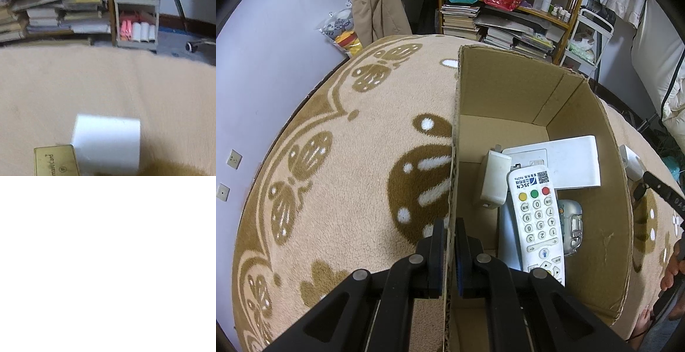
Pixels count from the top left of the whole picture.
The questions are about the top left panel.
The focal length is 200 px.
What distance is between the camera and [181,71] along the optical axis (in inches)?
11.26

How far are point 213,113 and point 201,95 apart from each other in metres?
0.030

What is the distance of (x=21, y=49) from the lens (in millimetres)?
332

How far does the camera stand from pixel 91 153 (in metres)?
0.166

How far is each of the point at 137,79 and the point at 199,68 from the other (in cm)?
11.1

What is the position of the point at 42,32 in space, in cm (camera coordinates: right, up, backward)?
(-31.7, 29.6, -98.1)

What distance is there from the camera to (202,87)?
0.264 m

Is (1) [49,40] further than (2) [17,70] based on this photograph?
Yes

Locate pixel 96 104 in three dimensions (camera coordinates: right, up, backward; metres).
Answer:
(-0.013, -0.020, -0.236)

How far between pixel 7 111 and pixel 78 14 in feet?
2.667

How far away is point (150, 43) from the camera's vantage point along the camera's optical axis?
953 millimetres

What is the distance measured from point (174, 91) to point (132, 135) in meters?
0.106

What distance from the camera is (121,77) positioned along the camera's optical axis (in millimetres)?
270

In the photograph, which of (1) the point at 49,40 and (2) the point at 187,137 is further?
(1) the point at 49,40

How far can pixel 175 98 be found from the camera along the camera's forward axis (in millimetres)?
247

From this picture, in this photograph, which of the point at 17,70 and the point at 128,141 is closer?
the point at 128,141

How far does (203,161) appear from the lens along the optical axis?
18.5 centimetres
